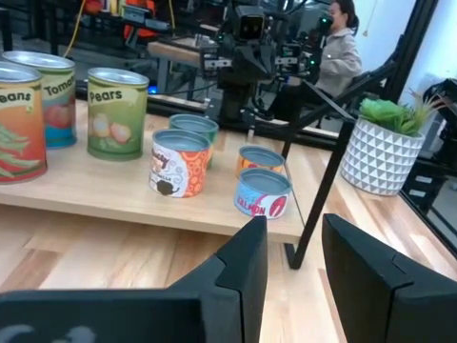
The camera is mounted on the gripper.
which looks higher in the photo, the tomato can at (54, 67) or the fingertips the tomato can at (54, 67)
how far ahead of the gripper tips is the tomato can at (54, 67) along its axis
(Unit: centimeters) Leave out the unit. 26.2
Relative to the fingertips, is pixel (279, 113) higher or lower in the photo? higher
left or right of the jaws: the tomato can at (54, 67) left
